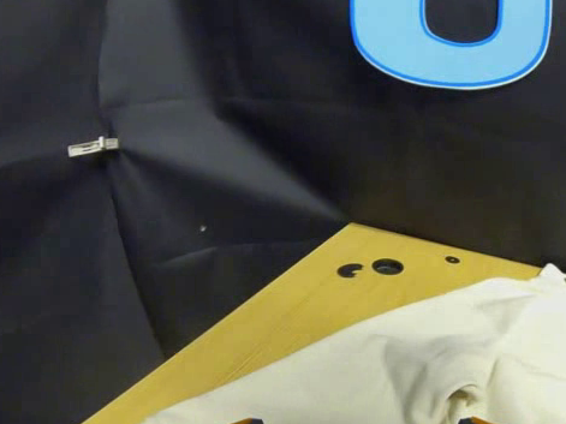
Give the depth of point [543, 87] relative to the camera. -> around 41.6 cm
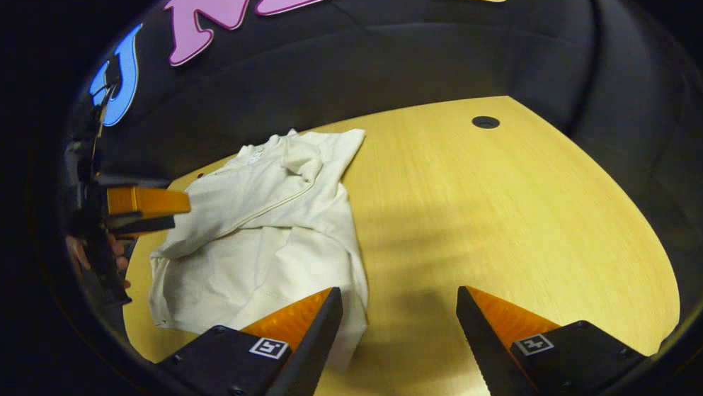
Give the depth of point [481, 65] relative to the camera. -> around 34.8 cm
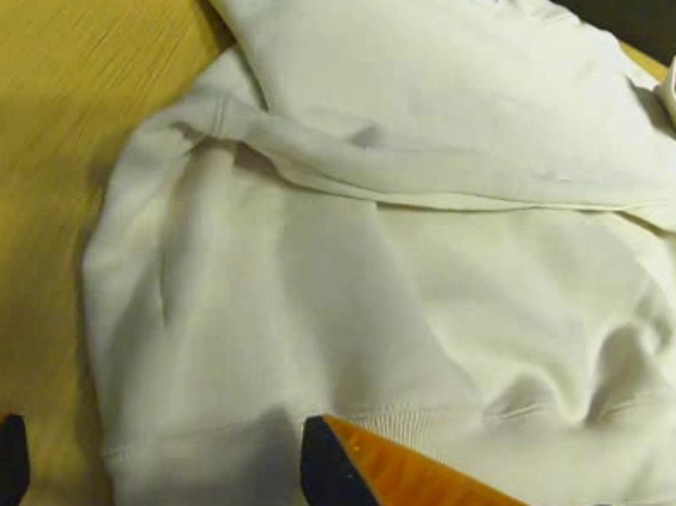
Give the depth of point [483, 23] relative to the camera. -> around 34.5 cm
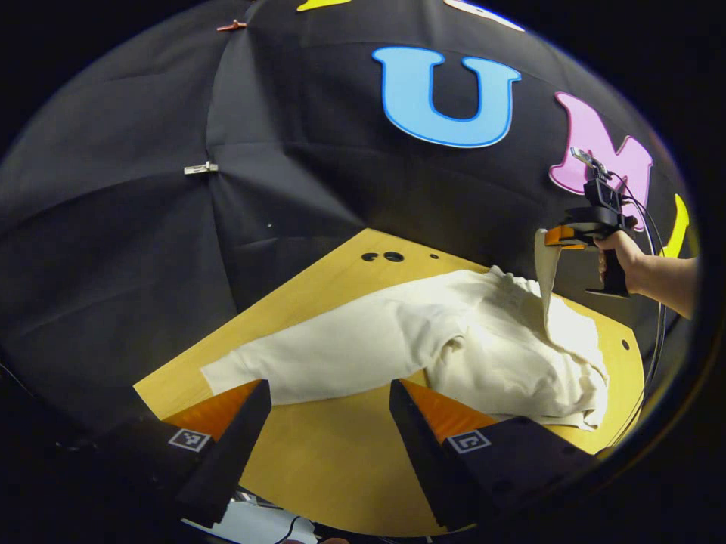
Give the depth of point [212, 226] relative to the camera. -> around 60.0 cm
